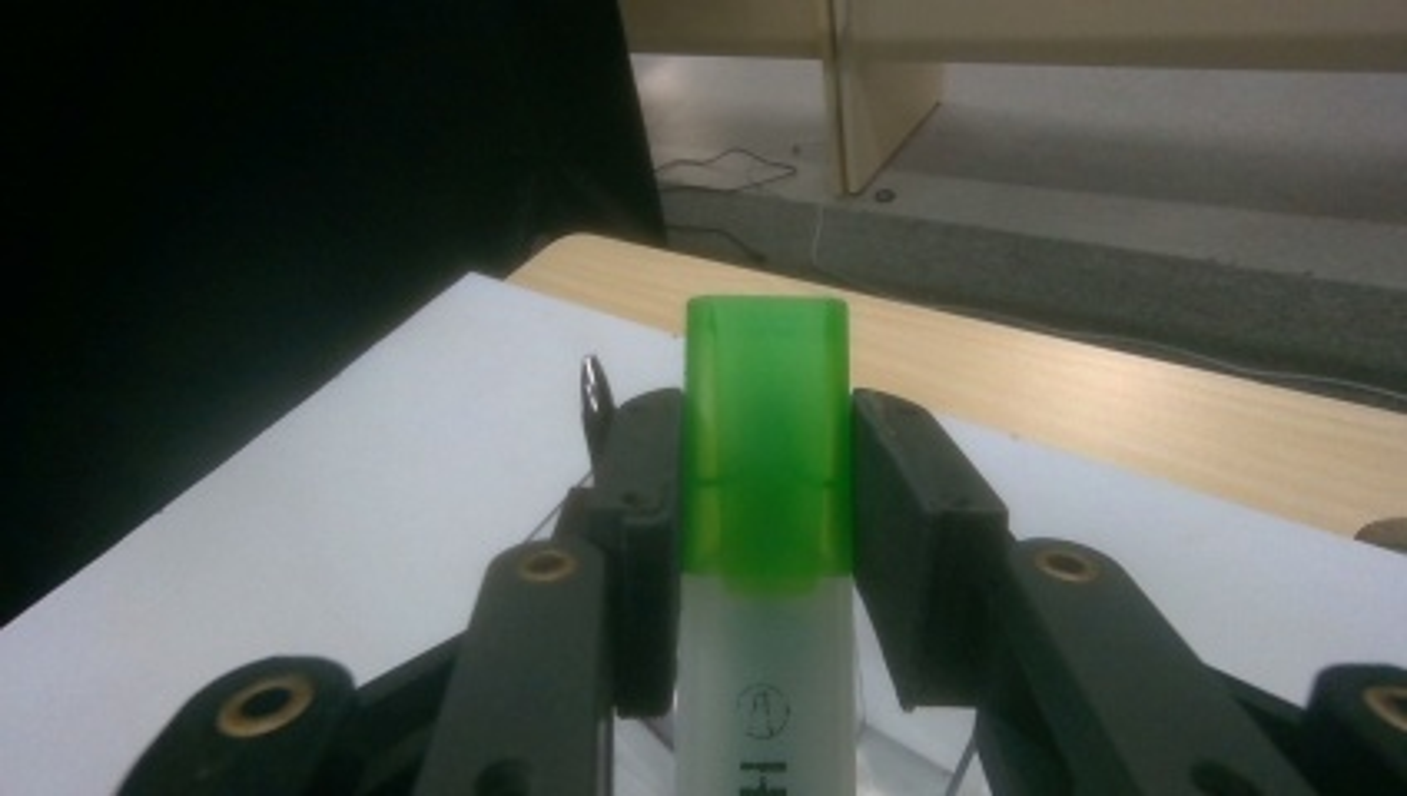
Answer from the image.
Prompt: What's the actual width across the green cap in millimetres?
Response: 20 mm.

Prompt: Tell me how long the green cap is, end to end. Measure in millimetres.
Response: 34 mm.

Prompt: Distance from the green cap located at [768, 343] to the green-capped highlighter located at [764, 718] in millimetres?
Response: 42 mm.

